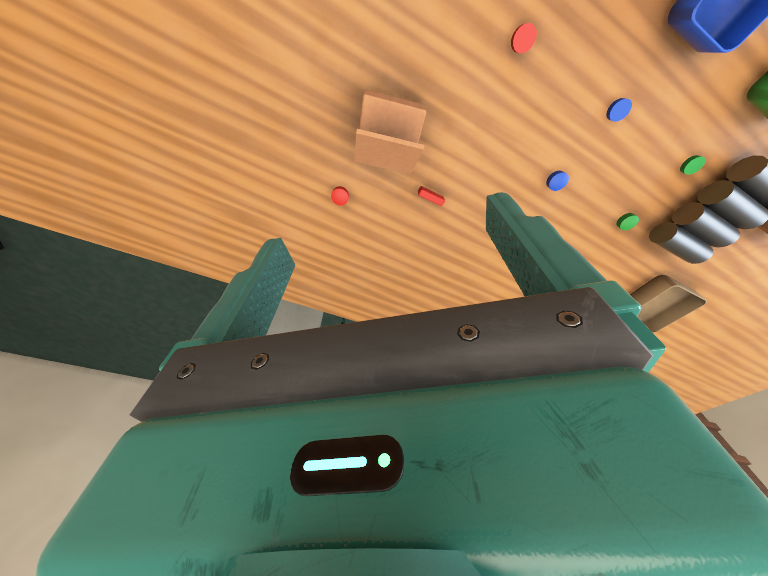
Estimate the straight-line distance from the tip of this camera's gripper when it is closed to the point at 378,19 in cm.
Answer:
22.6

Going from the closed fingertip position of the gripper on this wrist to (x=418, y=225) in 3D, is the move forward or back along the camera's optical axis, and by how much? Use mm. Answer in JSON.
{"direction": "forward", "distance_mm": 224}

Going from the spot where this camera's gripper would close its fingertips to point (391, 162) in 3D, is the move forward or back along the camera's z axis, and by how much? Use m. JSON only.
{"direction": "forward", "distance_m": 0.119}

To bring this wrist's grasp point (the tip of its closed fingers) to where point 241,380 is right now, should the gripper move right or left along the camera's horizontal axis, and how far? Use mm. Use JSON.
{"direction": "left", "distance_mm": 32}

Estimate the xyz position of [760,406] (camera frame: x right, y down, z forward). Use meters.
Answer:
(2.431, 0.765, 1.745)

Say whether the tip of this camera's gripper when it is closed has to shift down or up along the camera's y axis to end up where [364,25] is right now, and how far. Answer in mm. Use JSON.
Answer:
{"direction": "up", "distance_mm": 205}

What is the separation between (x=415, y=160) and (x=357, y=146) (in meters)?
0.056

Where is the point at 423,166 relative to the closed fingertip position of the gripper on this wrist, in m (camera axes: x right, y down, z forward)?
(0.048, -0.114, 0.172)

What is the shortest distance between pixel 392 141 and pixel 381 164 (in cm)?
4.4

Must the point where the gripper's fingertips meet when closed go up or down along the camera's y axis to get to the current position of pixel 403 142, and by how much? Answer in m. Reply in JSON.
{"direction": "up", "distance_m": 0.096}

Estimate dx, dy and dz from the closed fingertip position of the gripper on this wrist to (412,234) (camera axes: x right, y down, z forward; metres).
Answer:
(0.041, -0.046, 0.233)

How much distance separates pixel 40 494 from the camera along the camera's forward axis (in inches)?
61.17

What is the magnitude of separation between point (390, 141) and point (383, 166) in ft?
0.153

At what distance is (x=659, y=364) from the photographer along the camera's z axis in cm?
60.1

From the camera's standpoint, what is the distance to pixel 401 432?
46mm

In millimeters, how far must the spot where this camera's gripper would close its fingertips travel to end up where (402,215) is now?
226

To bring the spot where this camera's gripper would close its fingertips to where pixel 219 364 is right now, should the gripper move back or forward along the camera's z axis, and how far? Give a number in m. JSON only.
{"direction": "back", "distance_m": 0.081}

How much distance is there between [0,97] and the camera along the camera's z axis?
27.7 centimetres

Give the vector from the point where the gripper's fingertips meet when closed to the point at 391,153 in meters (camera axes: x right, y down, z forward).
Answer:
(0.008, -0.095, 0.102)

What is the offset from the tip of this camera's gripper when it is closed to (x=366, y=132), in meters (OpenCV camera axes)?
(-0.014, -0.102, 0.080)
